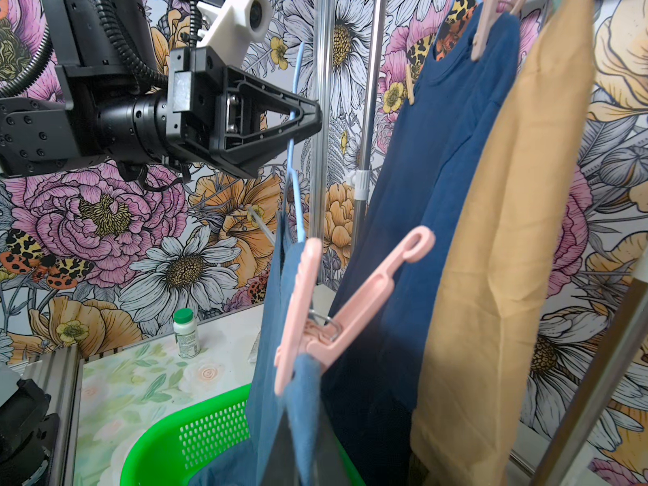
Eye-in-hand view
Pixel (199, 75) — depth in cm? No need to be exact. Just the number.
Answer: 19
Pixel (212, 213) closer than 150cm to the lens? (yes/no)
Answer: yes
How far is pixel (438, 356) from me, looking through this camera in cm? No need to be exact. Just the number.
Answer: 18
please estimate depth for pixel (76, 43)
Answer in cm. No need to be exact. Just the number.
Answer: 20
Pixel (53, 195) — depth in cm? No need to be exact. Just the number.
Answer: 52
What distance is pixel (567, 281) from the camera at in cm? No need to be exact. Just the number.
Answer: 47
the depth at pixel (602, 358) in cm? No need to be exact. Just the number.
Answer: 28
